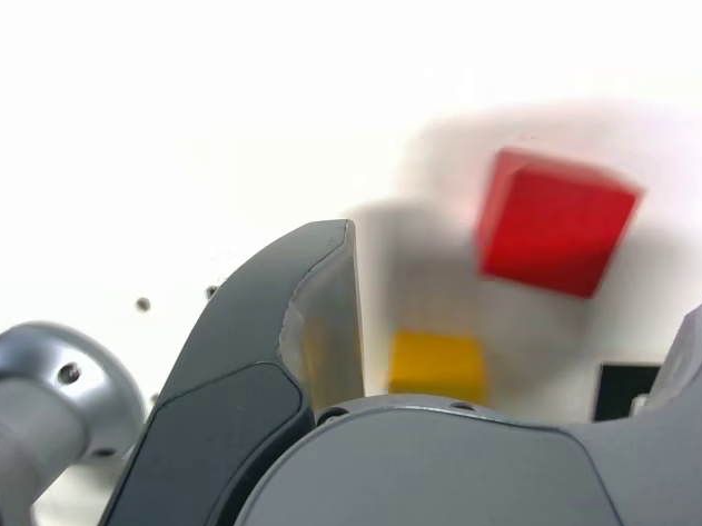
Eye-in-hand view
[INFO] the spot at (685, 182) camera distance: 166 mm
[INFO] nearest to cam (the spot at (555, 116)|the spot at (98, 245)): the spot at (555, 116)
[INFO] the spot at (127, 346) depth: 250 mm
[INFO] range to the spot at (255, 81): 180 mm
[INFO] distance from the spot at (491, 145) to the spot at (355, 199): 60 mm
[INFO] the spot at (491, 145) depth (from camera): 173 mm
